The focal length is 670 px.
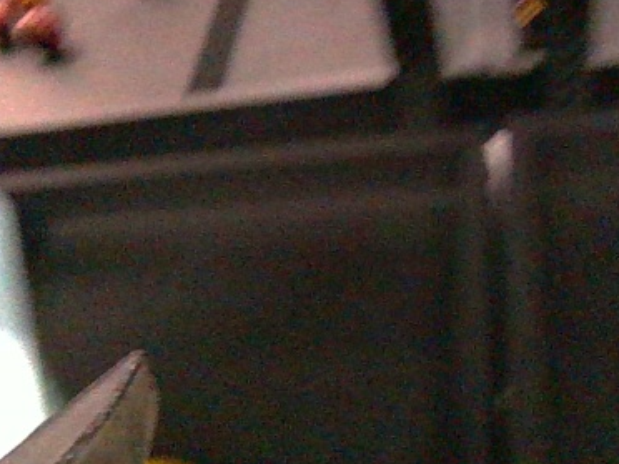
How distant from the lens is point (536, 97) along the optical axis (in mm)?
739

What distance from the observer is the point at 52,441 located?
0.260 ft

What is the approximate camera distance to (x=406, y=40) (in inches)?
25.44

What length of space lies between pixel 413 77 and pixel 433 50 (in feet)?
0.112

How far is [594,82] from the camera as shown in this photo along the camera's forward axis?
28.36 inches

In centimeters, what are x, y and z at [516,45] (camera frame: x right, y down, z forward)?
(26.2, -23.6, 82.1)

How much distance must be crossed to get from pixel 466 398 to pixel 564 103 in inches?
13.83

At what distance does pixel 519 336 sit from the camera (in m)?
0.512

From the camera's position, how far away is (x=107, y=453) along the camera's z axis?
3.28 inches

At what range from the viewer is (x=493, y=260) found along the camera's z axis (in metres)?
0.598

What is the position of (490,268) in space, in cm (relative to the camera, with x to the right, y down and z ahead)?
(16.3, 3.3, 59.0)

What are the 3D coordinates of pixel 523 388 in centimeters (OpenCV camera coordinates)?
(15.7, 11.5, 47.9)

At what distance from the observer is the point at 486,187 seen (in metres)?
0.655

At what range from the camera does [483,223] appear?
61.2 cm
